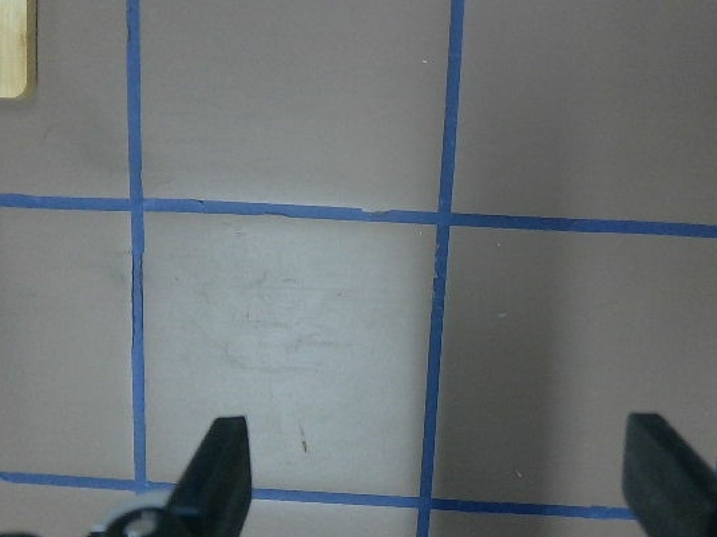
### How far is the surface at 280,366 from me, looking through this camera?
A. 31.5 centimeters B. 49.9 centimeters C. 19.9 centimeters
B

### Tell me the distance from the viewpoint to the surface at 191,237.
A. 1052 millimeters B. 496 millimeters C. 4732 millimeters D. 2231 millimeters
B

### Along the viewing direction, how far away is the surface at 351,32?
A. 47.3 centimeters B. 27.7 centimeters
A

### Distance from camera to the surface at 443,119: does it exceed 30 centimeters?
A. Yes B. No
A

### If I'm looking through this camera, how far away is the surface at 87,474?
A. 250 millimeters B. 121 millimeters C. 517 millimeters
C

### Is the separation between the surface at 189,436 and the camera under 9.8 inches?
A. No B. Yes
A

